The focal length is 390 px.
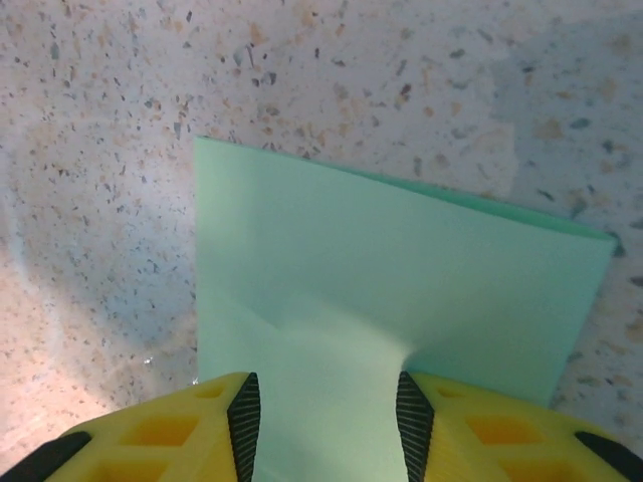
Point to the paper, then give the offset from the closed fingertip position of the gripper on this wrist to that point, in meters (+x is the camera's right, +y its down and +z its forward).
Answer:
[402, 251], offset (0.016, -0.033, -0.009)

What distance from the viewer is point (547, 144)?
0.07m

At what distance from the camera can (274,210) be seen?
0.320 feet

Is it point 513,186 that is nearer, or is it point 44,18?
point 513,186

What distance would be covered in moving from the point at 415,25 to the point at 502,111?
22mm

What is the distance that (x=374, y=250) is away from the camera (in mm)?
88

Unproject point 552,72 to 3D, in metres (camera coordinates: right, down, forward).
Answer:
(0.037, -0.028, 0.063)

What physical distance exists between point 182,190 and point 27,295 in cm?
12.6

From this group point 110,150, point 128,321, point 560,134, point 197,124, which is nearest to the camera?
point 560,134

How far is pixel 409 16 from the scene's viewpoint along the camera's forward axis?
0.07m

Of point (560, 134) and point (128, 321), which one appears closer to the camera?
point (560, 134)

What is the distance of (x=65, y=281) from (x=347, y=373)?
126 mm

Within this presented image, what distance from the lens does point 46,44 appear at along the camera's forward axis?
0.397 ft

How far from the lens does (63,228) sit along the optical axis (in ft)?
0.49

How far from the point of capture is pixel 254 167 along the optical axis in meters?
0.10

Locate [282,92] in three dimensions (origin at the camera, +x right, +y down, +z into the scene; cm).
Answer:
(-0.9, -3.4, 8.7)

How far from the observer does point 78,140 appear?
12.7 centimetres

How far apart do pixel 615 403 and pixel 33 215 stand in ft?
0.64
